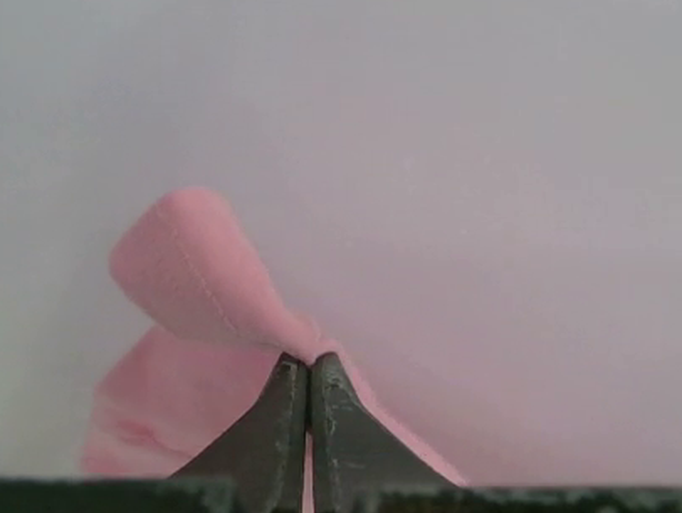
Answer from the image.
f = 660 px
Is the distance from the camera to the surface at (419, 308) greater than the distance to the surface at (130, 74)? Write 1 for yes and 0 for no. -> 1
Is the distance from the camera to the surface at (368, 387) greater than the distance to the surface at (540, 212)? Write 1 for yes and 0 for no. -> 1
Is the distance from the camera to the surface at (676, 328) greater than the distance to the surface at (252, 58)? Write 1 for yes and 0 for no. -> 1
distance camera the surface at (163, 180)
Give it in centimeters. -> 39.3
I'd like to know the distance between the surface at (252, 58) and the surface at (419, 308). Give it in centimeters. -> 19.0
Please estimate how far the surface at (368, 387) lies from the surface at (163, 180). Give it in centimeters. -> 21.1
